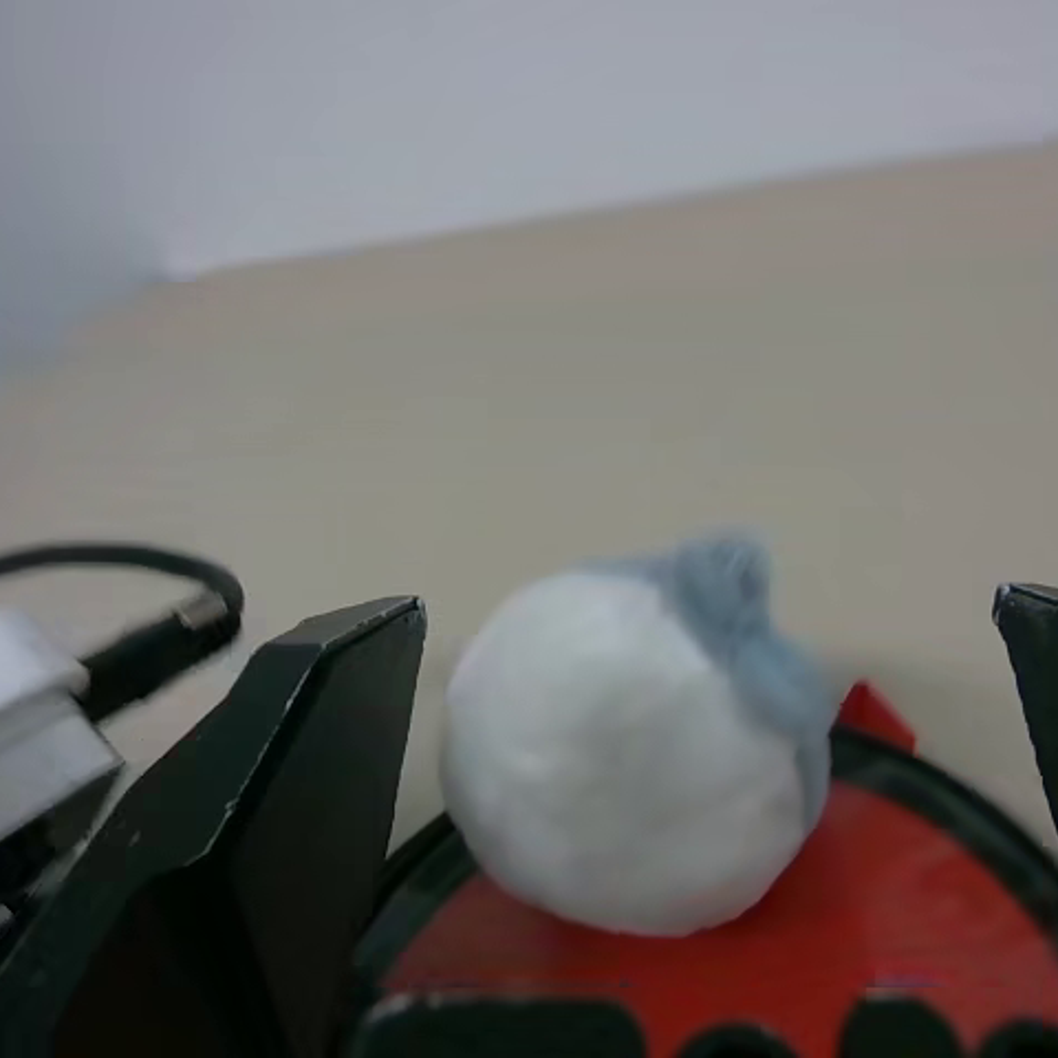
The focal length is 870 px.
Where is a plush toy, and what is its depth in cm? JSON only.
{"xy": [635, 743], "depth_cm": 14.5}
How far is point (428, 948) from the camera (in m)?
0.188
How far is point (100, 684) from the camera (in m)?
0.120
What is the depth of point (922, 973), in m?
0.162
